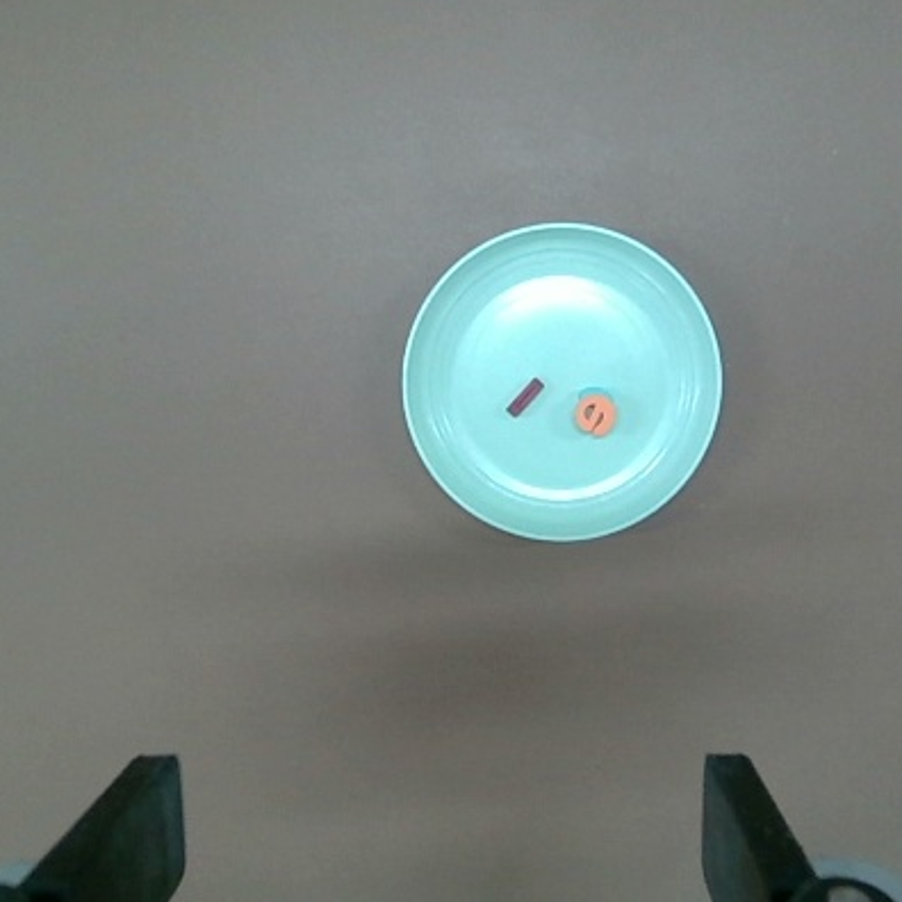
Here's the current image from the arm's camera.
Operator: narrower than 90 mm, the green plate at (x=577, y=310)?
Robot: no
